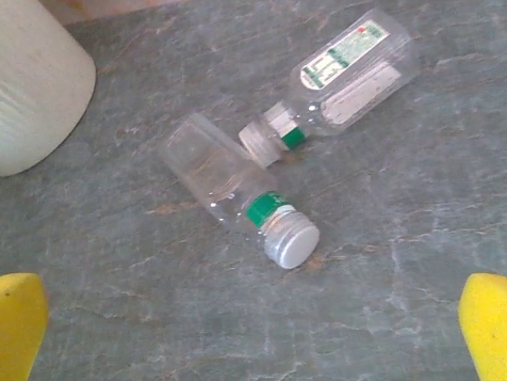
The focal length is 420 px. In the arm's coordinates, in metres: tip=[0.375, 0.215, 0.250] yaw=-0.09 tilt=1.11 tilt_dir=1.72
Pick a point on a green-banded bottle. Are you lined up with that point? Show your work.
Green-banded bottle: at (236, 193)
Going straight down, the gripper lands at: (404, 378)
Error right in the image ≈ -0.095 m
Error up in the image ≈ 0.126 m
Image right, in the arm's axes = (cos(yaw), sin(yaw)) = (cos(-0.09), sin(-0.09)) = (0.996, -0.090)
Image up, in the arm's axes = (-sin(yaw), cos(yaw)) = (0.090, 0.996)
Move = error right · image right + error up · image up = -0.095 · (0.996, -0.090) + 0.126 · (0.090, 0.996) = (-0.083, 0.134) m
Goal = tip + move = (0.375, 0.215) + (-0.083, 0.134) = (0.292, 0.349) m
Length of the move = √((-0.083)² + 0.134²) = 0.158 m
Lined up (within 0.02 m)? 0.158 ≥ 0.02, so no
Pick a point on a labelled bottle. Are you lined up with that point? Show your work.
Labelled bottle: at (348, 76)
Going straight down, the gripper lands at: (404, 378)
Error right in the image ≈ 0.007 m (measured parallel to the ground, though from here the point appears left of the landing spot)
Error up in the image ≈ 0.204 m
Image right, in the arm's axes = (cos(yaw), sin(yaw)) = (cos(-0.09), sin(-0.09)) = (0.996, -0.090)
Image up, in the arm's axes = (-sin(yaw), cos(yaw)) = (0.090, 0.996)
Move = error right · image right + error up · image up = 0.007 · (0.996, -0.090) + 0.204 · (0.090, 0.996) = (0.025, 0.203) m
Goal = tip + move = (0.375, 0.215) + (0.025, 0.203) = (0.400, 0.418) m
Length of the move = √(0.025² + 0.203²) = 0.205 m
Lined up (within 0.02 m)? 0.205 ≥ 0.02, so no
